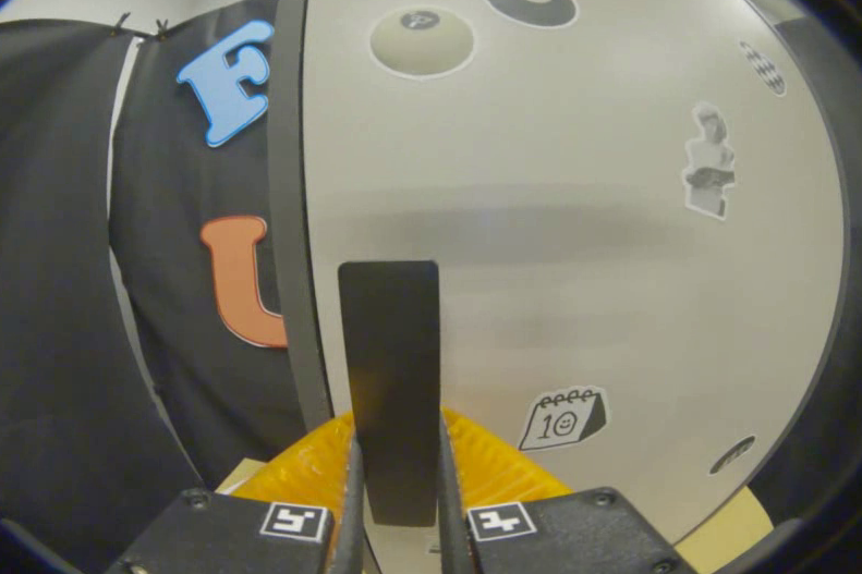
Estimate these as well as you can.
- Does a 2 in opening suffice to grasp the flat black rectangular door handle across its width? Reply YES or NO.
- YES
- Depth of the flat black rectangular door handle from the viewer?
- 4.3 in
